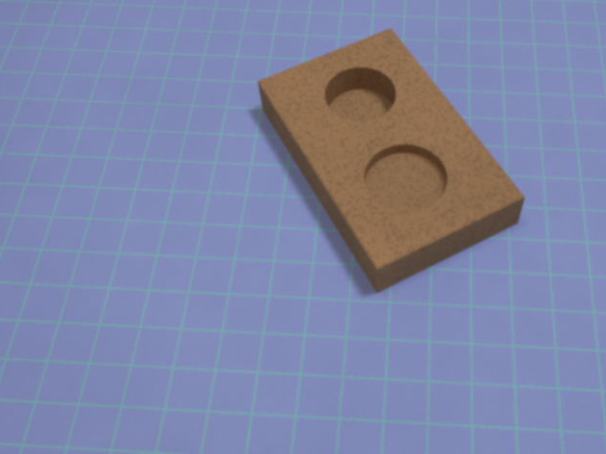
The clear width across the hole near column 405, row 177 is 28 mm.
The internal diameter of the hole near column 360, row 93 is 25 mm.
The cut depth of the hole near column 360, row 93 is 12 mm.
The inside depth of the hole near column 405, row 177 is 5 mm.
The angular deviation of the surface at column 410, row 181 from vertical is 90 deg.
